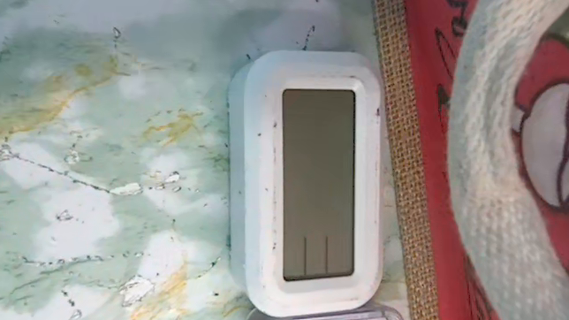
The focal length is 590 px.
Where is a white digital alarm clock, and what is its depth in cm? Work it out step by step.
Pixel: (303, 96)
Opposite edges: (231, 184), (379, 183)
Span in the image = sqrt((379 - 231)^2 + (184 - 183)^2) = 148 px
Real span ≈ 5.5 cm
Distance from the camera = focal length * real span / span in the image = 590 * 5.5 / 148 = 21.9 cm
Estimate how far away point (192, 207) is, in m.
0.23
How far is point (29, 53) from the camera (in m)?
0.20
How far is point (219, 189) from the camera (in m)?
0.23
